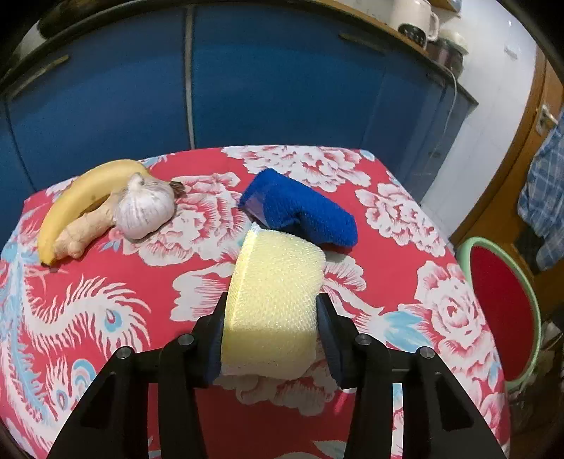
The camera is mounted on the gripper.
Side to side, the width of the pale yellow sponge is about 5 centimetres.
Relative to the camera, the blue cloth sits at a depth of 13 centimetres.
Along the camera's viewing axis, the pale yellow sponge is 10 centimetres out.
